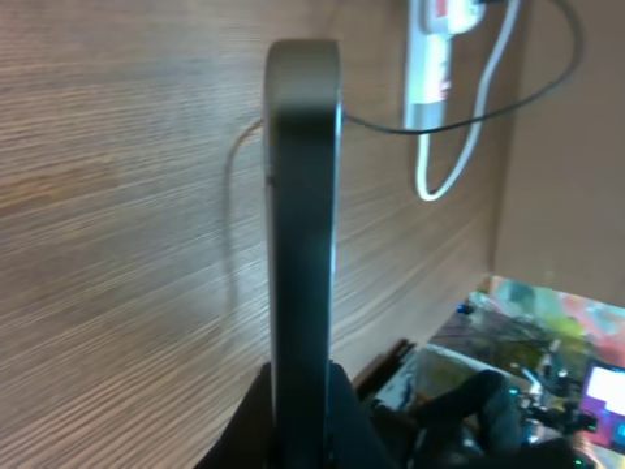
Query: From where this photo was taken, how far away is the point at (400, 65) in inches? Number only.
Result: 17.8
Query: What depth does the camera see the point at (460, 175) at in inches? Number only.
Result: 25.6
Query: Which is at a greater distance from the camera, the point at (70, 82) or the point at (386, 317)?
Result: point at (386, 317)
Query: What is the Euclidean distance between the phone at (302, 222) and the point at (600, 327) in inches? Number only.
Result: 102.0
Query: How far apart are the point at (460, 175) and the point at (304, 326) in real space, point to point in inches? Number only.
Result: 25.2
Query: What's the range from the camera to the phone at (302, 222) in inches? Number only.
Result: 2.2
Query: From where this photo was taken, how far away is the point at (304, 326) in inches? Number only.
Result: 2.4
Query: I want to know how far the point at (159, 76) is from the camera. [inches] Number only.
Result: 9.8
